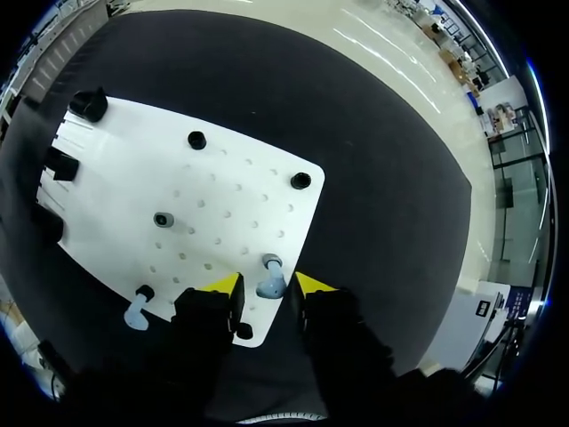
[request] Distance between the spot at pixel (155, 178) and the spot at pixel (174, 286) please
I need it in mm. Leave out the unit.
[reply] 81
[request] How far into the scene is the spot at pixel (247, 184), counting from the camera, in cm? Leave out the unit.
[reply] 13.2
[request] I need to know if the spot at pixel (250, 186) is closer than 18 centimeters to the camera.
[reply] yes
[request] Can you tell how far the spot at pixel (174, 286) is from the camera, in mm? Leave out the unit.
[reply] 116
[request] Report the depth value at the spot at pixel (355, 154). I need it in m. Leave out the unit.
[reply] 0.158
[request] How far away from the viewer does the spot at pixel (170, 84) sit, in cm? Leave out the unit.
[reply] 12.5
